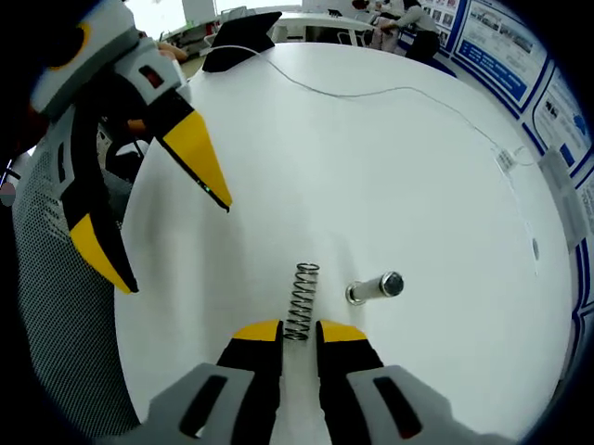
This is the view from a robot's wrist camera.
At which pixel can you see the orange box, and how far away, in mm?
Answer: not found
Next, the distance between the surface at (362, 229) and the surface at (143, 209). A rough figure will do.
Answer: 211 millimeters
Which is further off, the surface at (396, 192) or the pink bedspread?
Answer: not in view
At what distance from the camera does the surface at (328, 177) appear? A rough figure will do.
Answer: 166 millimeters
